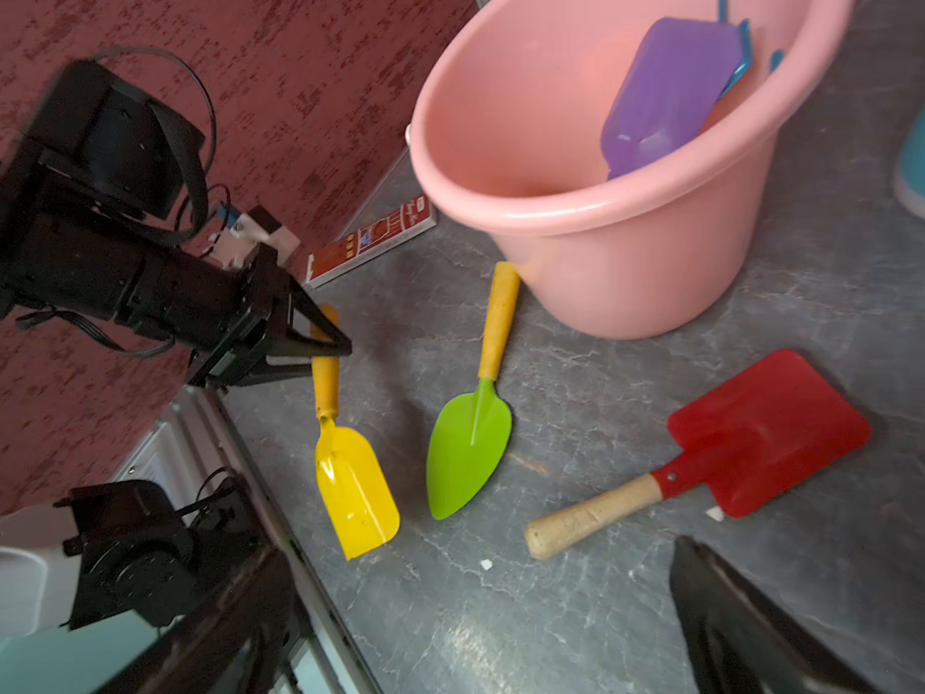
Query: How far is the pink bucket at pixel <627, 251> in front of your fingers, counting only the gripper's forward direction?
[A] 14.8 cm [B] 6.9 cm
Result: [A]
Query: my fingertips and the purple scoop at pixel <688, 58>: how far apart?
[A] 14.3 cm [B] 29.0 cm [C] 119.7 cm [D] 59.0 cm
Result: [B]
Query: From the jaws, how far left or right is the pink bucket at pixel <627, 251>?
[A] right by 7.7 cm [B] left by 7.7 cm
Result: [A]
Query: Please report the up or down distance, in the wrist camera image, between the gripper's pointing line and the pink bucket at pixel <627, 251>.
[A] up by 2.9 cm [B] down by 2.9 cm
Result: [A]
